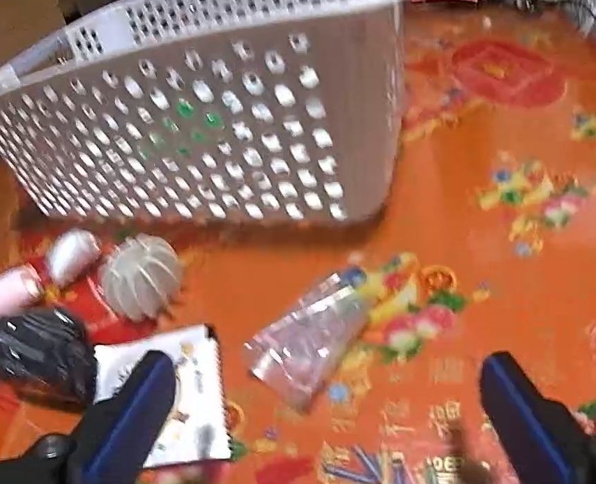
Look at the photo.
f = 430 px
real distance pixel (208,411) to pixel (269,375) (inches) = 1.2
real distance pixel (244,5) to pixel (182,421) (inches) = 12.6
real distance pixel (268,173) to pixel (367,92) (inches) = 2.4
